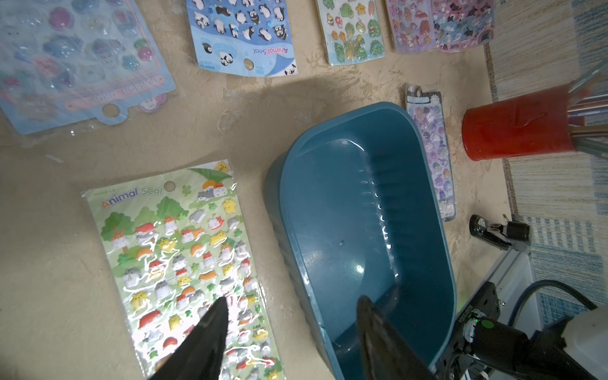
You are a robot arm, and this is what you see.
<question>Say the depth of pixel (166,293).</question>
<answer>About 166 millimetres from the camera.</answer>
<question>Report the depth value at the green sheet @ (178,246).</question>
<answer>Roughly 170 millimetres from the viewpoint.</answer>
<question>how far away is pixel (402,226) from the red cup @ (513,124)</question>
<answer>Around 239 millimetres.</answer>
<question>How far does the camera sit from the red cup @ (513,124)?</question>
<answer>The red cup @ (513,124) sits about 314 millimetres away.</answer>
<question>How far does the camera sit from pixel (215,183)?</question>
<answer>Around 183 millimetres.</answer>
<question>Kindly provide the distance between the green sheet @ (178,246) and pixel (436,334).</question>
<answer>About 271 millimetres, straight-line.</answer>
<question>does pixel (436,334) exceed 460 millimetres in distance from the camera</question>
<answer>Nope</answer>
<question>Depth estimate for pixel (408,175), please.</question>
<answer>That's 235 millimetres.</answer>
